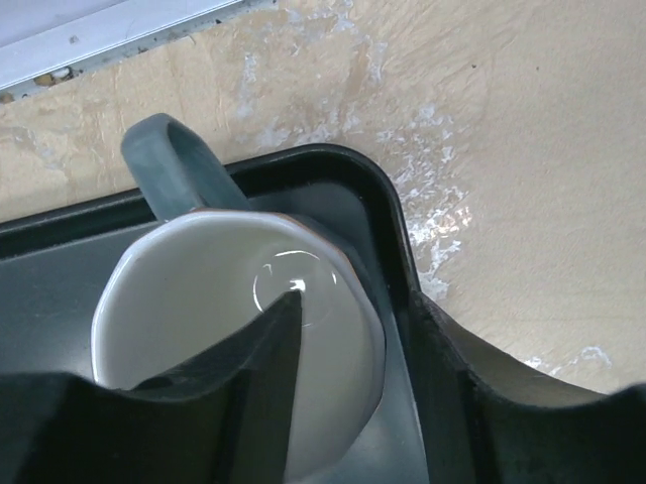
**Question:** Pixel column 154, row 359 closer than pixel column 580, row 77?
**Answer:** yes

**Question:** Need the camera-distance difference: pixel column 59, row 284 minus pixel column 539, row 26. I need it in mm. Just the number.
**Answer:** 33

**Question:** Please give distance of pixel column 539, row 26 from pixel column 59, row 284. I need it in mm. Just the number.
**Answer:** 286

**Question:** For this image, is the camera closer to pixel column 478, row 172 or not, when compared with pixel column 499, row 434?
**Answer:** no

**Question:** please estimate depth for pixel column 109, row 200
I need it in mm. Just the number.
**Answer:** 218

